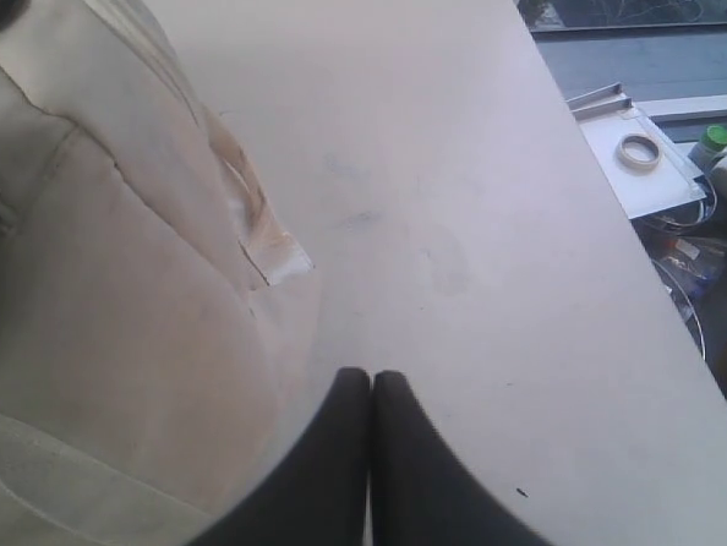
**Question:** How far into the scene is the tape roll, counting from the camera? Use metres. A rough figure will do. Number only.
**Answer:** 1.36

**Question:** Locate a green-capped bottle with one point.
**Answer:** (717, 137)

**Question:** I'd like to know which is nearer the camera: the spot at pixel (679, 65) or the spot at pixel (159, 252).
**Answer:** spot at pixel (159, 252)

